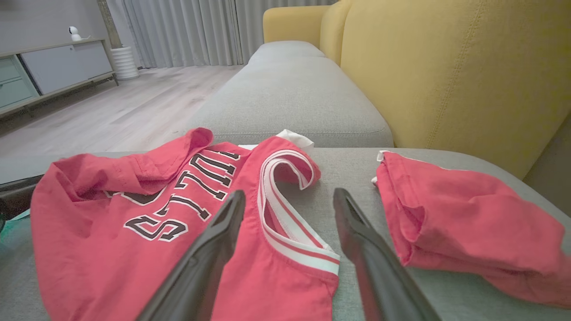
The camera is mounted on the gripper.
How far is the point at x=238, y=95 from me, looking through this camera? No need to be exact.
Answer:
67 cm.
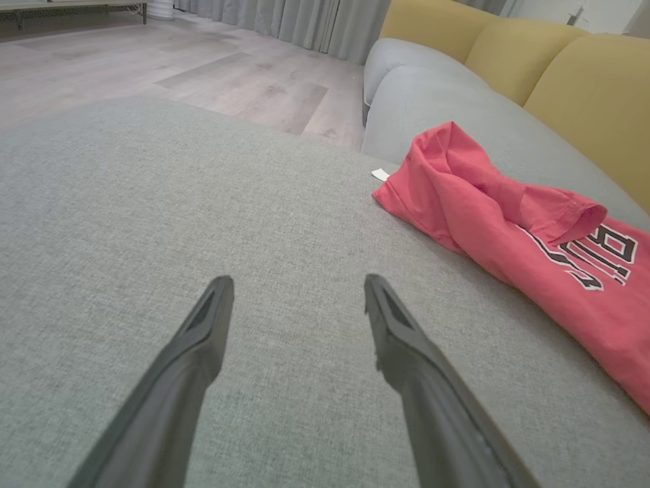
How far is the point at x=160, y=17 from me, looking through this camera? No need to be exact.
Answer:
266 cm.
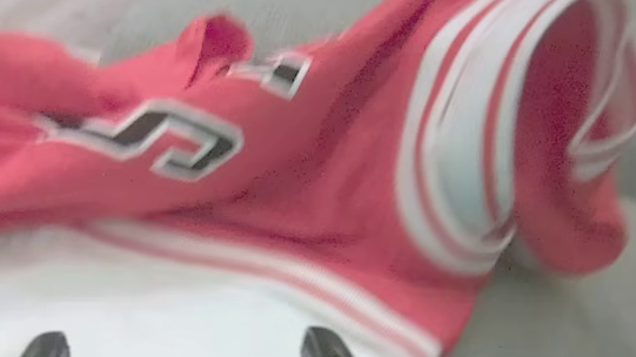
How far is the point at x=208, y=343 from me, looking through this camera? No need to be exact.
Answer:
17 cm.
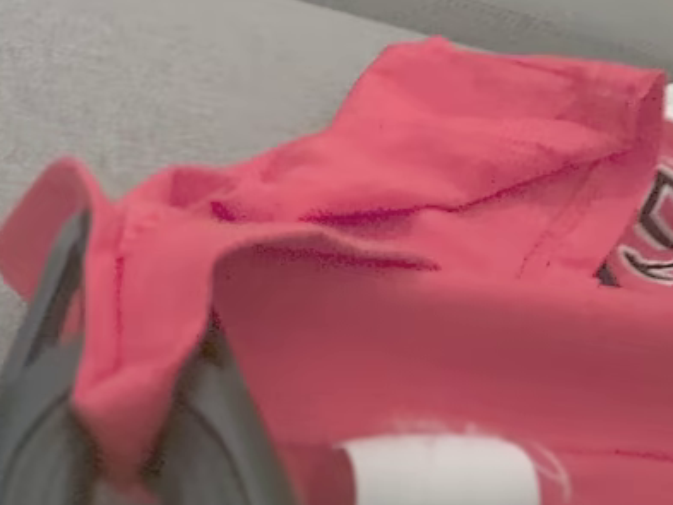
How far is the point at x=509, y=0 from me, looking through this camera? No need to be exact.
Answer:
61 cm.
